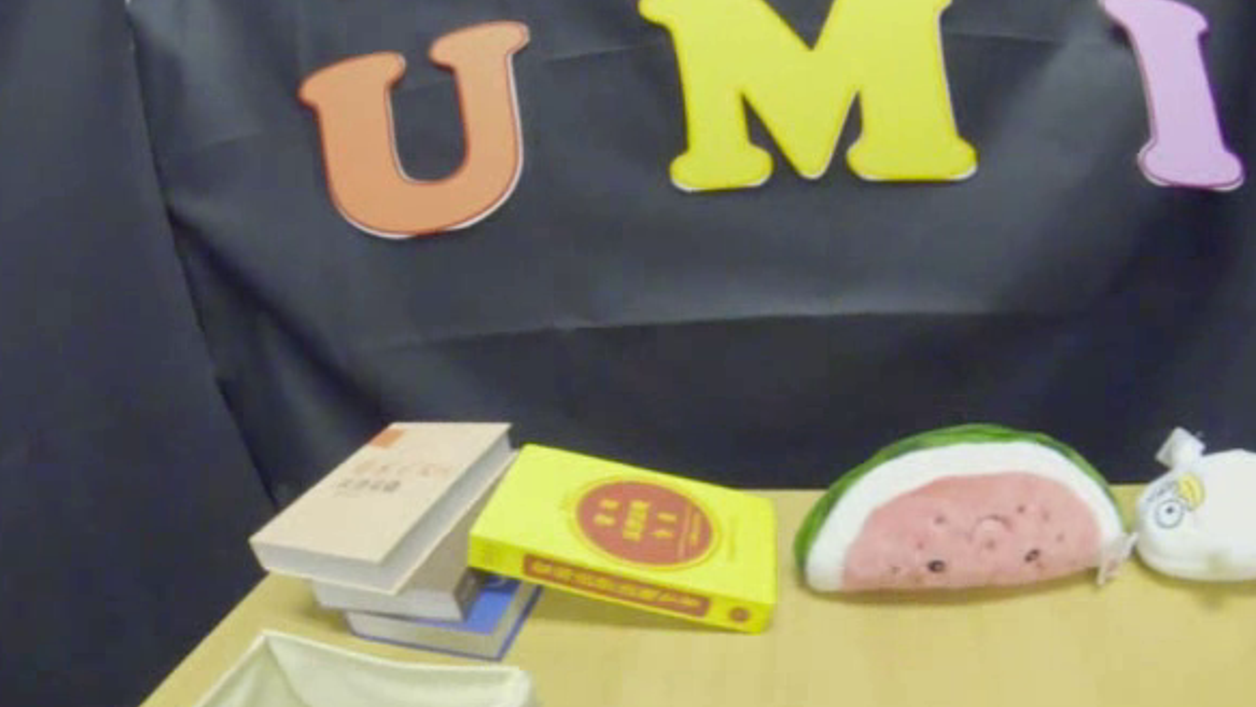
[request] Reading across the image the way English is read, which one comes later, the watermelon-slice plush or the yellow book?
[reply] the watermelon-slice plush
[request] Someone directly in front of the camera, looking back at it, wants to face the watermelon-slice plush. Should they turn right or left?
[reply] left
